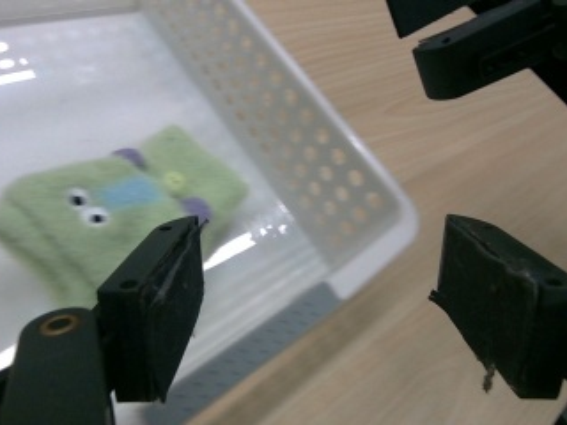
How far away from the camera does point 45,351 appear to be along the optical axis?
61 millimetres

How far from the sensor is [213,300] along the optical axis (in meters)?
0.219

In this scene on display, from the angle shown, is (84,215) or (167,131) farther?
(167,131)

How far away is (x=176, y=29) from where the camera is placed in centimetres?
28.7

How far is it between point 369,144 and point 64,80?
0.229 meters

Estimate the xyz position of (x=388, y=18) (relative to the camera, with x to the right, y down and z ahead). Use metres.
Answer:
(0.119, -0.220, 0.430)

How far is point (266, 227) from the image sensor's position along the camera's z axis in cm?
25.3

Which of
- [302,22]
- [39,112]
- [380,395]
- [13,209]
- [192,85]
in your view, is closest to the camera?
[13,209]

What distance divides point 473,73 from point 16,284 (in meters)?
0.229

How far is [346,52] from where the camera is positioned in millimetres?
374

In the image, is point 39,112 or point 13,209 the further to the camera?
point 39,112

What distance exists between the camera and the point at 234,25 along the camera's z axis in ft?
0.777

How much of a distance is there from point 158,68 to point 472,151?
0.285 meters

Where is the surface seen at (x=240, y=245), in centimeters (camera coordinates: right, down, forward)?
(-2.7, 2.0, 24.0)

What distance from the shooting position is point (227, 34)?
0.805 feet

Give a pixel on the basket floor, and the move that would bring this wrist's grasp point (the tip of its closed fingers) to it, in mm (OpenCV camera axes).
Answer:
(69,123), offset (-148, -64, 133)

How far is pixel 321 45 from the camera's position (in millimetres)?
367

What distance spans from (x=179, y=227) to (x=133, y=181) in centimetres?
11.2
